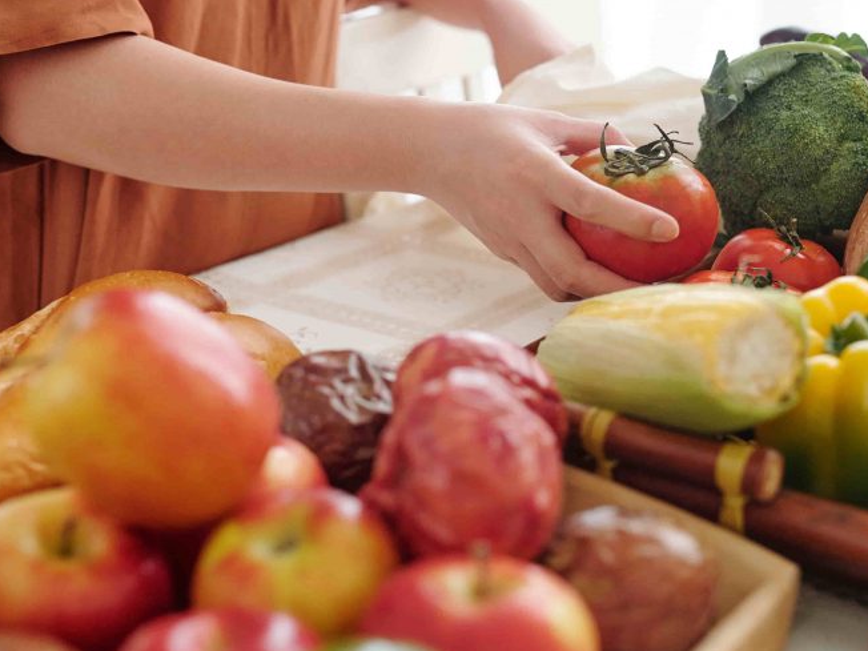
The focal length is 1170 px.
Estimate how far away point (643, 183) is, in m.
0.95
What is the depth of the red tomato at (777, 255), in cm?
93.6
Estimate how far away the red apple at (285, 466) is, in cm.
53.9
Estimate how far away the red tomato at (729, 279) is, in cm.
86.4
